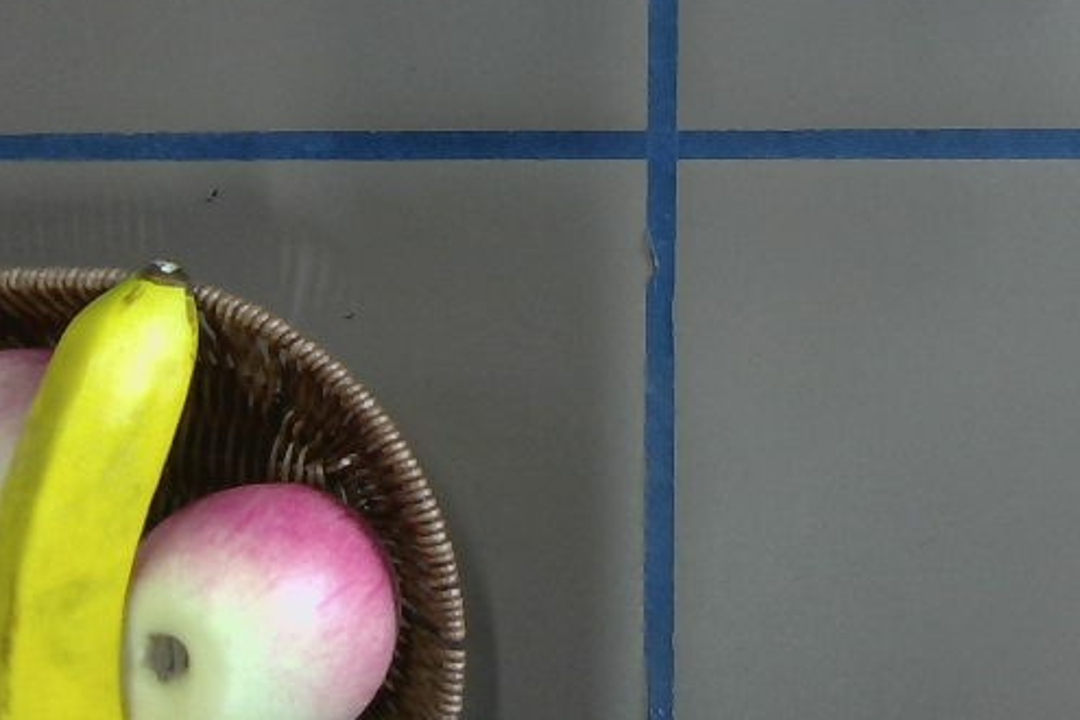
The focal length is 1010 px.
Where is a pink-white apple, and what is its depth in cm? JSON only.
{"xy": [269, 607], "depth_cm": 27.7}
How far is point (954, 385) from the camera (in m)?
0.340
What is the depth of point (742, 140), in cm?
34.4
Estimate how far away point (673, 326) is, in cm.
34.7
